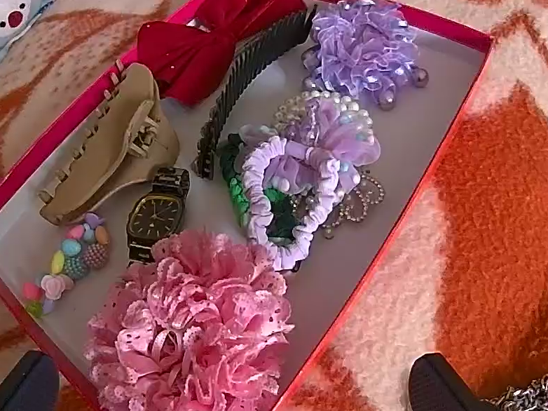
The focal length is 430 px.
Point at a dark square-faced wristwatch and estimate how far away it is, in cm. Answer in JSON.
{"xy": [157, 214], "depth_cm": 22.3}
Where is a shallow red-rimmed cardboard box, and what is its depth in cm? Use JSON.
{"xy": [9, 239], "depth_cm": 25.6}
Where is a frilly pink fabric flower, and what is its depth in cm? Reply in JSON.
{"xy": [188, 337], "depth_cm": 15.7}
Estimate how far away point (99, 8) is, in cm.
37.9
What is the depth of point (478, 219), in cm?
19.5
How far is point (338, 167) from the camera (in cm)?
18.3
